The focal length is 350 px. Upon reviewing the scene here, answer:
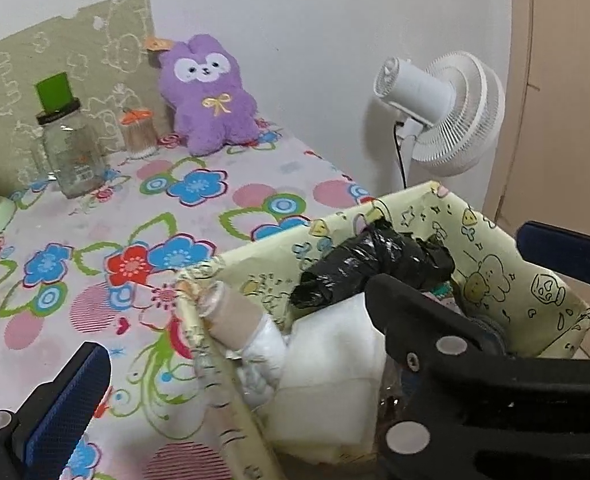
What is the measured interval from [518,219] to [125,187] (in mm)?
1217

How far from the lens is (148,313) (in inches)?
11.18

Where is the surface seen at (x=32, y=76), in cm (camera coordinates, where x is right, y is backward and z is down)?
(-43.3, -42.5, -28.3)

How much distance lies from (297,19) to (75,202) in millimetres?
531

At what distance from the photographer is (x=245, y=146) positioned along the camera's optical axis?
20.99 inches

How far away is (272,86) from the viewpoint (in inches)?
26.15

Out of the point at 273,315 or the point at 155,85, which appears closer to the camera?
the point at 273,315

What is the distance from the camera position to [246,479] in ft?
0.33

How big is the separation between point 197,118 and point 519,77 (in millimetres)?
1010

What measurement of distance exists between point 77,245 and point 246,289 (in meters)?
0.28

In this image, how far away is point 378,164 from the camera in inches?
36.42

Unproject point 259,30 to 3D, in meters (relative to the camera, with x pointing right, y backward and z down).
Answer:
(-0.058, -0.585, -0.398)

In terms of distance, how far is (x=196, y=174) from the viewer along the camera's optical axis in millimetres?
473

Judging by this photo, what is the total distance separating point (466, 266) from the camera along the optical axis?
0.23 m

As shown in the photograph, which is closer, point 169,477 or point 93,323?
point 169,477

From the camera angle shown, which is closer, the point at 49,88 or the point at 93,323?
the point at 93,323

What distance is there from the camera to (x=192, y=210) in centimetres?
40.3

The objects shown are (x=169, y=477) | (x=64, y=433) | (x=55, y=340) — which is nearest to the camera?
(x=64, y=433)

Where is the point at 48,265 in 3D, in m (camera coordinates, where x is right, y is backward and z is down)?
(-0.285, -0.338, 0.029)

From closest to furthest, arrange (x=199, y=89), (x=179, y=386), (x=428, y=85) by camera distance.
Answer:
(x=179, y=386) < (x=199, y=89) < (x=428, y=85)

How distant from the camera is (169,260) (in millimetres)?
338

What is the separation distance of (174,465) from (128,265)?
0.21 meters

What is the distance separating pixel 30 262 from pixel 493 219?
140.0 cm
